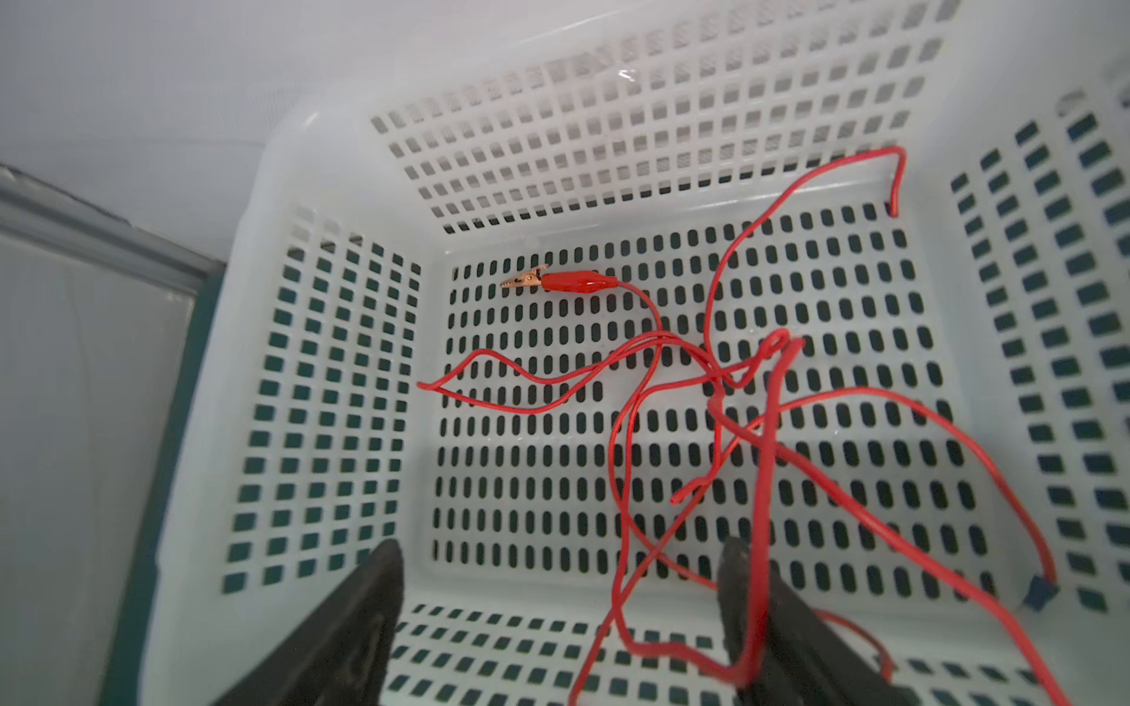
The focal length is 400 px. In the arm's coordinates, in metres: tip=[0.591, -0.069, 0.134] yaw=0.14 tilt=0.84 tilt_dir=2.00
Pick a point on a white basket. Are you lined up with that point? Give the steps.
White basket: pixel (602, 148)
Where the gripper would land if it went straight down: (620, 525)
Offset right in the image ≈ 0.008 m (as if seen from straight overhead; perspective puts the point's pixel left of the landing spot)
Offset up in the image ≈ 0.171 m
Image right, in the arm's axes = (cos(yaw), sin(yaw)) = (cos(0.14), sin(0.14)) = (0.990, 0.140)
Image up, in the arm's axes = (-sin(yaw), cos(yaw)) = (-0.140, 0.990)
Move = offset right × image right + offset up × image up = 0.008 × (0.990, 0.140) + 0.171 × (-0.140, 0.990) = (-0.016, 0.170) m
Goal = tip + move = (0.591, -0.069) + (-0.016, 0.170) = (0.575, 0.101) m
Distance to move = √((-0.016)² + 0.170²) = 0.171 m
Lined up (within 0.02 m)? 0.171 ≥ 0.02, so no
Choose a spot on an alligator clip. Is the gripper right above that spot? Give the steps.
Alligator clip: pixel (531, 277)
Where the gripper would land if it went straight down: (620, 525)
Offset right in the image ≈ -0.045 m
Offset up in the image ≈ 0.130 m
Image right, in the arm's axes = (cos(yaw), sin(yaw)) = (cos(0.14), sin(0.14)) = (0.990, 0.140)
Image up, in the arm's axes = (-sin(yaw), cos(yaw)) = (-0.140, 0.990)
Move = offset right × image right + offset up × image up = -0.045 × (0.990, 0.140) + 0.130 × (-0.140, 0.990) = (-0.063, 0.122) m
Goal = tip + move = (0.591, -0.069) + (-0.063, 0.122) = (0.528, 0.053) m
Distance to move = √((-0.063)² + 0.122²) = 0.137 m
Lined up (within 0.02 m)? 0.137 ≥ 0.02, so no
